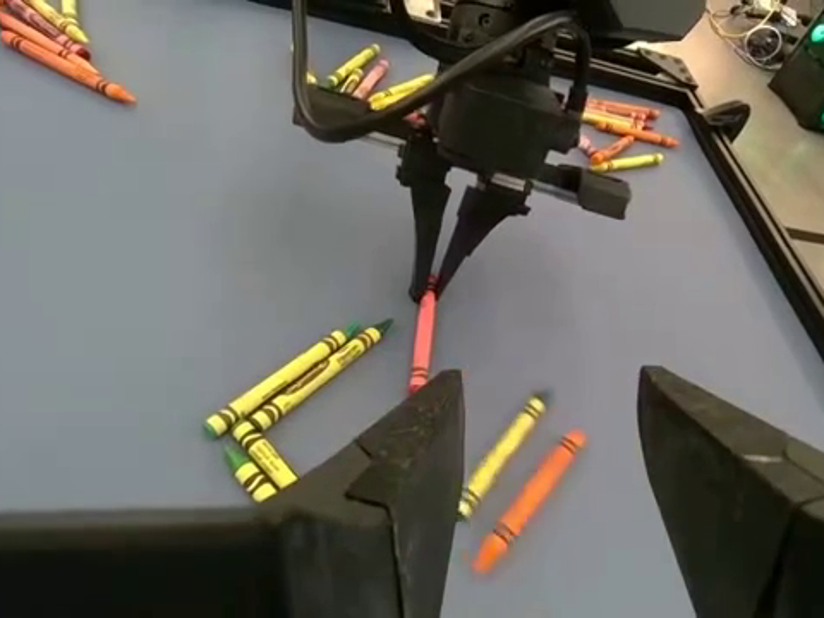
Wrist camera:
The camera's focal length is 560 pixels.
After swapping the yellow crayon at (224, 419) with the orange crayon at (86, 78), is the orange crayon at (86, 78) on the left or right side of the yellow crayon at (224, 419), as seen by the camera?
right
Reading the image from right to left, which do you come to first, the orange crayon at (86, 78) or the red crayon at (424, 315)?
the red crayon
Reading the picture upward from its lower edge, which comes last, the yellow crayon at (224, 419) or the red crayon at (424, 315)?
the red crayon
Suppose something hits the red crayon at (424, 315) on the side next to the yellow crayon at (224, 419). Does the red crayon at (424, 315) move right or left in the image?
right
